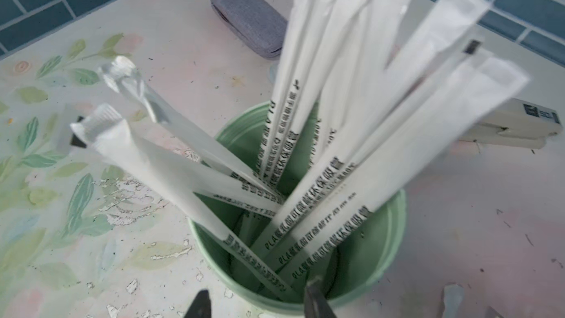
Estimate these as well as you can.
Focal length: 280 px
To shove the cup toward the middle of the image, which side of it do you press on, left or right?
Right.
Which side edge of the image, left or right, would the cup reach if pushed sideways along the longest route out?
Left.
